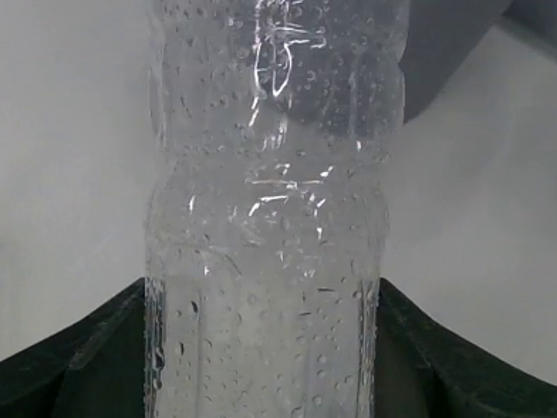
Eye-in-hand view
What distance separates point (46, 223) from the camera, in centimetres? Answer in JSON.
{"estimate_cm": 37.0}
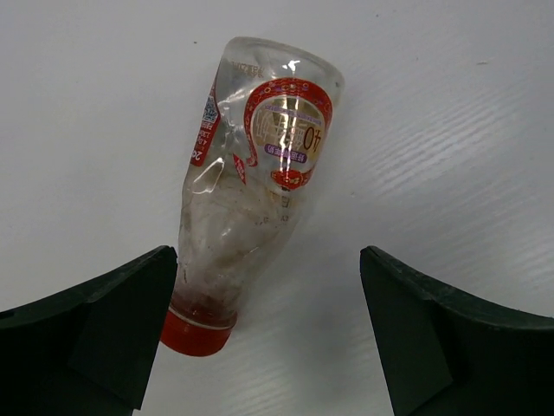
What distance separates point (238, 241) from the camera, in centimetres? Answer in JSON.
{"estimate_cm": 15.4}
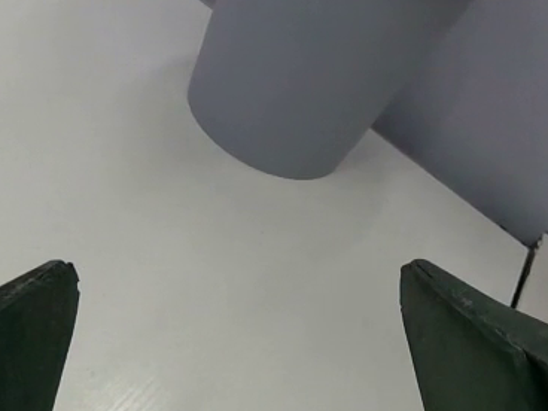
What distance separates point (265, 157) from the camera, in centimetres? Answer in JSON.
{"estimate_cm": 58.6}
